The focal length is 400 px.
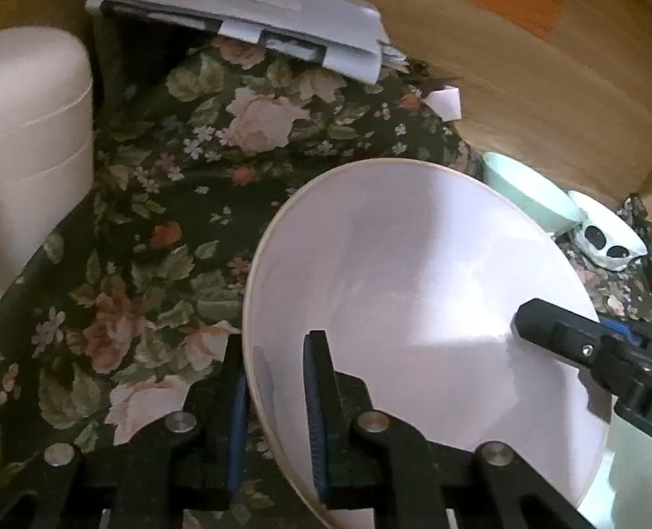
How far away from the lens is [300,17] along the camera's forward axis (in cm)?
24.0

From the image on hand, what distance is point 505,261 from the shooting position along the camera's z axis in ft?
0.582

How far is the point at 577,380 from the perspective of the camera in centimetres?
14.7

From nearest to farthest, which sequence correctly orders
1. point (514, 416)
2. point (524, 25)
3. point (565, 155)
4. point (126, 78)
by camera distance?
point (514, 416) → point (126, 78) → point (524, 25) → point (565, 155)

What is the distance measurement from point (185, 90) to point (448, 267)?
20.8 centimetres

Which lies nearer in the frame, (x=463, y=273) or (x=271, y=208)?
(x=463, y=273)

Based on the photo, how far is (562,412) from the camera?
142 mm

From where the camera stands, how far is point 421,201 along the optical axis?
0.174m

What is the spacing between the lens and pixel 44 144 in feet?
0.419

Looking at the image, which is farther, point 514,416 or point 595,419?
point 514,416

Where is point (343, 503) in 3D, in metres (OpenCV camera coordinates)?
(0.005, 0.047, 0.069)

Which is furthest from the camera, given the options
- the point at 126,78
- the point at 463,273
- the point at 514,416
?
the point at 126,78

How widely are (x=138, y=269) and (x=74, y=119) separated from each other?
0.116 m

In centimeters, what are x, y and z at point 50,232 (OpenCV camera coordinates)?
(-12.6, -1.4, 15.3)

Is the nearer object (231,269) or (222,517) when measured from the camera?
(222,517)

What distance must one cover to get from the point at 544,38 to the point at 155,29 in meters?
0.433

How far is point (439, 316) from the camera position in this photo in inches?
6.92

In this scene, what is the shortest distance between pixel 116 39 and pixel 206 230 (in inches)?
7.52

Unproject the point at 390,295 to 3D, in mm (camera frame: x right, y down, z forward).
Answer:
(28, 14, 172)

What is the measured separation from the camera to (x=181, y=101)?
0.834 feet

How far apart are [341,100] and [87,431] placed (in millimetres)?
282

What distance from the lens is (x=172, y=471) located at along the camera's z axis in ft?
0.212

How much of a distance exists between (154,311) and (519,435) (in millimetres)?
194
